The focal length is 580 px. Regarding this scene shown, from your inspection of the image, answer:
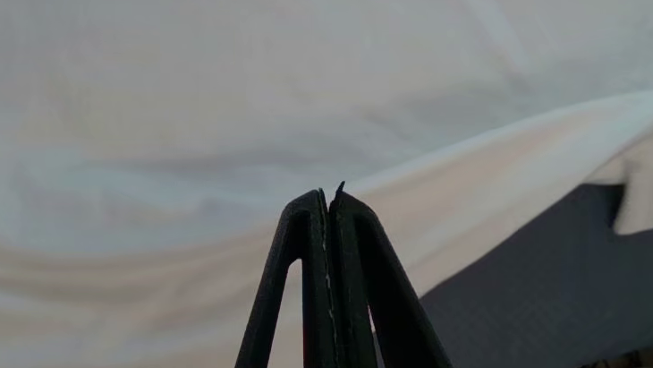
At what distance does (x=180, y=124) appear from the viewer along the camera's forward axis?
229mm

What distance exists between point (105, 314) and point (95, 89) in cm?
8.4

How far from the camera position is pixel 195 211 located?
0.230 meters

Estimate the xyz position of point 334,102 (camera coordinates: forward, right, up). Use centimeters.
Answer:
(27.1, 0.3, 3.7)

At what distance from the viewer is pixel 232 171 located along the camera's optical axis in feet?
0.788

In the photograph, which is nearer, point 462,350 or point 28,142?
point 28,142

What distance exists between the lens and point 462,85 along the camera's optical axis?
0.317m

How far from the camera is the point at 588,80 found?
0.377 m

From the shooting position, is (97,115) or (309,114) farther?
(309,114)

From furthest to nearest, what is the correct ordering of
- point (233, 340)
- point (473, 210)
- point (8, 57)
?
1. point (473, 210)
2. point (233, 340)
3. point (8, 57)

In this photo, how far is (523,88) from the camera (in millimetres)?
344

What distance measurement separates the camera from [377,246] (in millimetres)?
109

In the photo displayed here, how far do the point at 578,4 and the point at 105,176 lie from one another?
30.3 cm

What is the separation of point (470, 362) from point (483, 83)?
6.09 inches

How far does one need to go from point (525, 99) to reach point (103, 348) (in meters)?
0.261

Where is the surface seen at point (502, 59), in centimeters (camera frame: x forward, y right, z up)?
(33.5, 9.5, 6.7)

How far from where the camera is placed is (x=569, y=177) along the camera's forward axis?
0.306 metres

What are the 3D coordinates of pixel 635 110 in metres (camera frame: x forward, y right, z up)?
(0.336, 0.167, 0.039)

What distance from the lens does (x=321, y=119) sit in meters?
0.267

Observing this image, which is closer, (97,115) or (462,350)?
(97,115)

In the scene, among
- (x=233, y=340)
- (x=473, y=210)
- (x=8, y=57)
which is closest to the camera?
(x=8, y=57)

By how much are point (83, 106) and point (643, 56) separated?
0.361 meters

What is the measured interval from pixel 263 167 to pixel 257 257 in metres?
0.038
